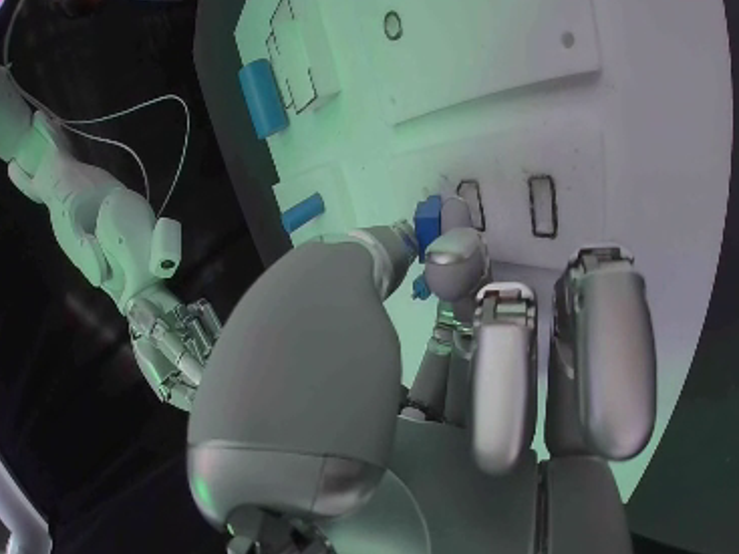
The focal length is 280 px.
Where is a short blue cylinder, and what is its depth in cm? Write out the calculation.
Location: (258, 87)
Opposite edges: (252, 63), (273, 133)
Apparent size = √((273 - 252)² + (133 - 63)²) = 73 px
True size ≈ 5.7 cm
Depth = focal length × true size / apparent size = 280 × 5.7 / 73 = 21.9 cm
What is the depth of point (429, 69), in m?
0.12
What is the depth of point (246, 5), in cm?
21.2
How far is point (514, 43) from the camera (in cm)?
8.8
